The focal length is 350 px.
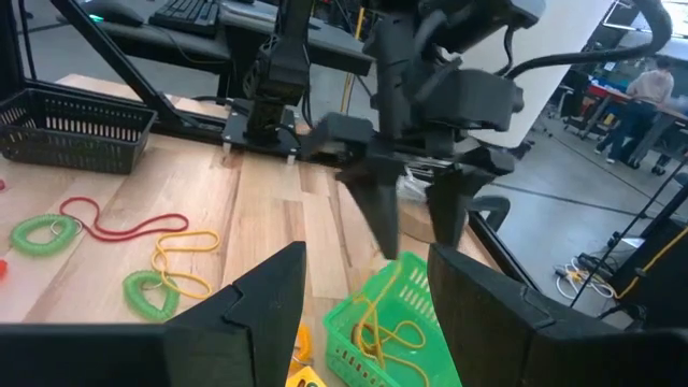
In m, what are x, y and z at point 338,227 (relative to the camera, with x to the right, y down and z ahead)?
(-0.006, 0.043, 0.483)

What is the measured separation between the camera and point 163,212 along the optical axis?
15.99 inches

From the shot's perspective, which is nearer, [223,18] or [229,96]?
[223,18]

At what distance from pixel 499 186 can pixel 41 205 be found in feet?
10.860

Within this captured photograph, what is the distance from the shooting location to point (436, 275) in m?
0.099

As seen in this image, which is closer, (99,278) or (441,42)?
(441,42)

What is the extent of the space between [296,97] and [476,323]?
53.0 centimetres

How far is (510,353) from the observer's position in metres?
0.066

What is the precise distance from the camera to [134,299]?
29.8 centimetres

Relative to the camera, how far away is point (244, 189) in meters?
0.493

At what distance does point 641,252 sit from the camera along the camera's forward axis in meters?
2.004

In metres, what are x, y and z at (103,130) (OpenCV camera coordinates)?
(-0.340, -0.093, 0.493)

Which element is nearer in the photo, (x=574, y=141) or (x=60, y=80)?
(x=60, y=80)

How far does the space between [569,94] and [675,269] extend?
4264 mm

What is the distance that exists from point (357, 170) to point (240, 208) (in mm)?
251

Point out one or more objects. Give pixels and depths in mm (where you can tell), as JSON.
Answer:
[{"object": "black tray", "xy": [74, 129]}, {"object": "red rubber band", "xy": [114, 235]}, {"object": "wooden table", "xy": [259, 216], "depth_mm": 453}]

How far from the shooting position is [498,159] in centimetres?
29.4

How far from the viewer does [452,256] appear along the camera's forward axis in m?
0.095
